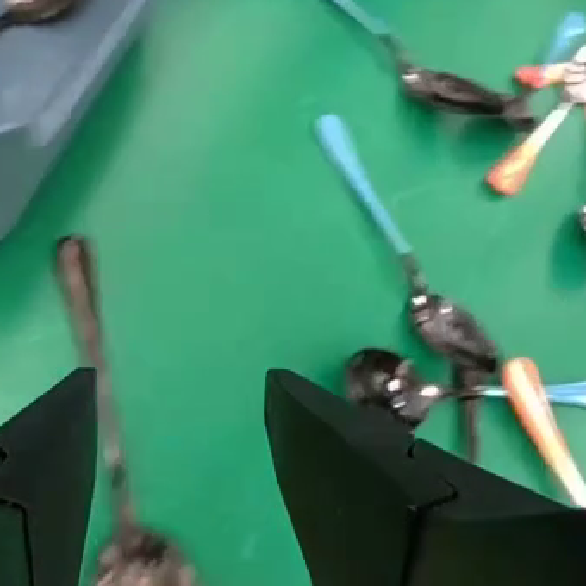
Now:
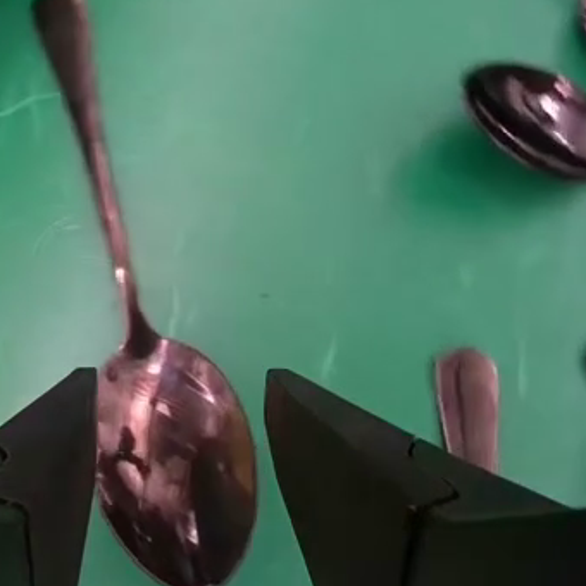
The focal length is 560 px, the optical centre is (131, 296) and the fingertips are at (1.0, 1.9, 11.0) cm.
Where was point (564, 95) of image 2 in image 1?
[402, 373]
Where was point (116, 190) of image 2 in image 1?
[115, 411]
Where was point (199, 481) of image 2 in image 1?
out of view
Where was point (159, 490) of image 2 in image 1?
out of view
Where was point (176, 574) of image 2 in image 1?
out of view
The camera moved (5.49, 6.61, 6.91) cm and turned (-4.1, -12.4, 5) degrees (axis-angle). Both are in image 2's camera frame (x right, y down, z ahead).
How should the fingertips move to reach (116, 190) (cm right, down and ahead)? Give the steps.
In image 1: (115, 411)
Lens distortion: small
Corrected for the turn = (115, 411) rotated by (4.1, 12.4, -5) degrees = (245, 367)
Shift in y = 367 - 190 = 177 px
Pixels from centre = 367 - 296 = 71 px
Depth = (focal length * move down - pixels from centre * move ahead) / shift = (560 * 6.61 - 71 * 6.91) / 177 = (3701.6 - 490.61) / 177 = 3210.99 / 177 = 18.1 cm
Right of the camera = (x - centre x) * depth / focal length = (116 - 131) * 18.1 / 560 = -0.5 cm
Down from the camera = (y - centre y) * depth / focal length = (190 - 296) * 18.1 / 560 = -3.4 cm
From the fingertips = (right, down, depth) - fingertips = (-0.5, -3.4, 18.1) - (1.0, 1.9, 11.0) = (-1.5, -5.3, 7.1) cm
Between the fingers? no
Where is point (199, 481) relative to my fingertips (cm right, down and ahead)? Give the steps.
In image 1: out of view, so can't triangulate
Estimated depth: about 13.8 cm
Right of the camera = (x - centre x) * depth / focal length = (199 - 131) * 13.8 / 560 = 1.7 cm
Down from the camera = (y - centre y) * depth / focal length = (481 - 296) * 13.8 / 560 = 4.6 cm
From the fingertips = (right, down, depth) - fingertips = (1.7, 4.6, 13.8) - (1.0, 1.9, 11.0) = (0.7, 2.7, 2.8) cm
Between the fingers? no
